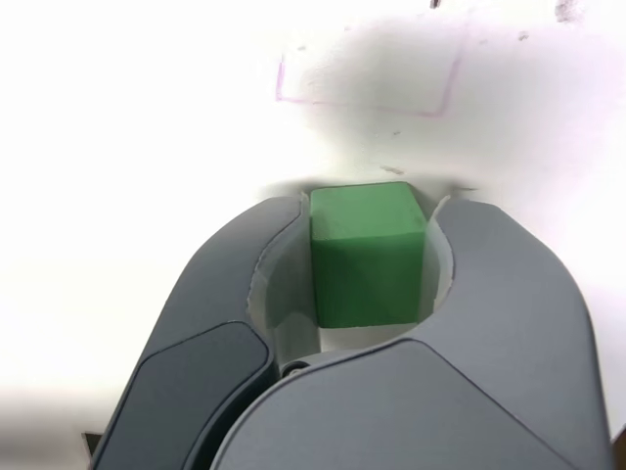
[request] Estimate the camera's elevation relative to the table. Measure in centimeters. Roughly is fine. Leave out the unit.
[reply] 15
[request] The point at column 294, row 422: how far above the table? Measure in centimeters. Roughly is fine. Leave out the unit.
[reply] 11
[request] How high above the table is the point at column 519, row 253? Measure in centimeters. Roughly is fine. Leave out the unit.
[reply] 8
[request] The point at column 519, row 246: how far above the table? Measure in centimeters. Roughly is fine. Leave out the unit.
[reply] 7
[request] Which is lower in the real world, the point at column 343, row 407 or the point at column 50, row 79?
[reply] point at column 50, row 79
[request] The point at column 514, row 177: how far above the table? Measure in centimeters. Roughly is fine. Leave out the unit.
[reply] 0
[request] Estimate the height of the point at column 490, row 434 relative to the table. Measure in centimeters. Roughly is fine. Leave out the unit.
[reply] 12
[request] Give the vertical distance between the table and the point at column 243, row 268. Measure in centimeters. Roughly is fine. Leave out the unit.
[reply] 7
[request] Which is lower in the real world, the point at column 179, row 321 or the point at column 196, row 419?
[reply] point at column 179, row 321
